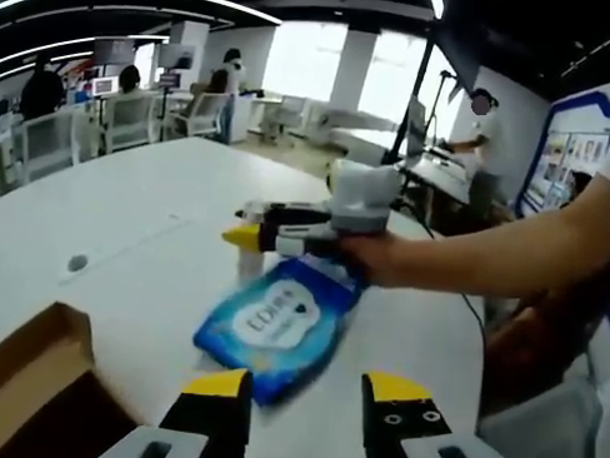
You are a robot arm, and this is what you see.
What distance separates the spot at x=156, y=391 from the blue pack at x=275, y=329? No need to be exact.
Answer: The segment joining the spot at x=156, y=391 and the blue pack at x=275, y=329 has a length of 15 cm.
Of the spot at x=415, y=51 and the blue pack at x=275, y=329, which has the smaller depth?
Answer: Weighing the spot at x=415, y=51 against the blue pack at x=275, y=329 for camera distance, the nearer is the blue pack at x=275, y=329.
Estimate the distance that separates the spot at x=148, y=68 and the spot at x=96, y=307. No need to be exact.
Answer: distance from the spot at x=148, y=68 to the spot at x=96, y=307 is roughly 643 cm
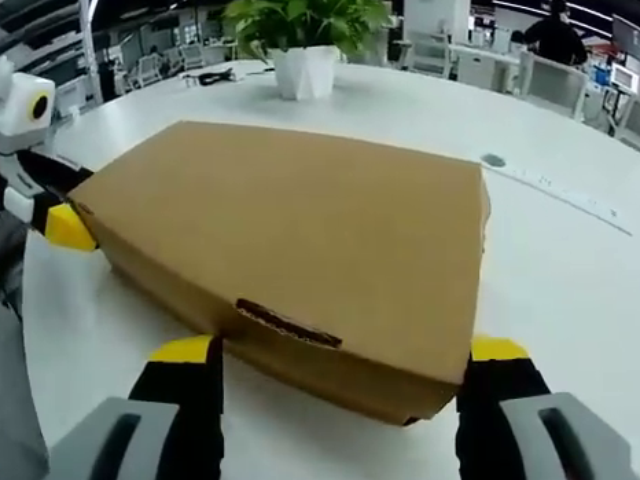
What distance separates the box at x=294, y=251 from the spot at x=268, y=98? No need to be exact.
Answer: The segment joining the box at x=294, y=251 and the spot at x=268, y=98 has a length of 66 cm.
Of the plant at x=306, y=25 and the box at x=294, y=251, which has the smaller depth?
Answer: Weighing the plant at x=306, y=25 against the box at x=294, y=251 for camera distance, the nearer is the box.
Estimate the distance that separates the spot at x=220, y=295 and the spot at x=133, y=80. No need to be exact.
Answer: distance from the spot at x=220, y=295 to the spot at x=133, y=80 is roughly 568 cm
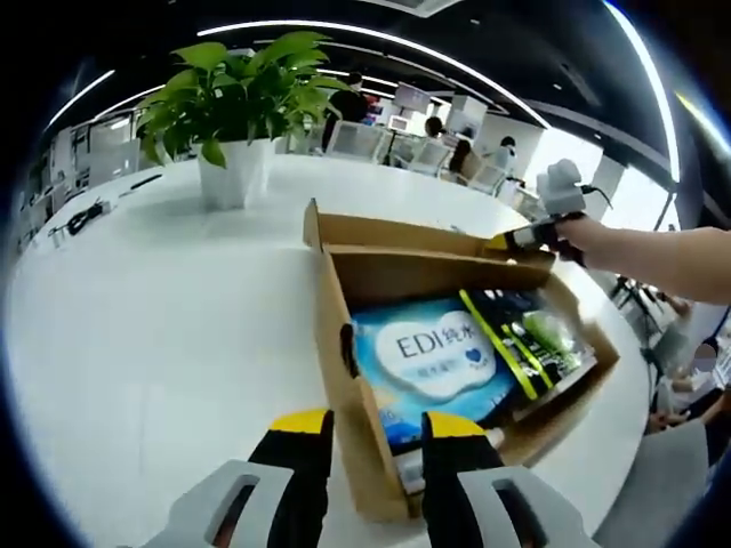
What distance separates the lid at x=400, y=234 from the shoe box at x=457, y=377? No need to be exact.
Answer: The segment joining the lid at x=400, y=234 and the shoe box at x=457, y=377 has a length of 23 cm.
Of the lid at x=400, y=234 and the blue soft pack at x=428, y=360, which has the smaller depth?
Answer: Weighing the lid at x=400, y=234 against the blue soft pack at x=428, y=360 for camera distance, the nearer is the blue soft pack.
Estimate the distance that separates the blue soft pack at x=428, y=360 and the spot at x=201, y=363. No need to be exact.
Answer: distance from the blue soft pack at x=428, y=360 to the spot at x=201, y=363 is roughly 19 cm
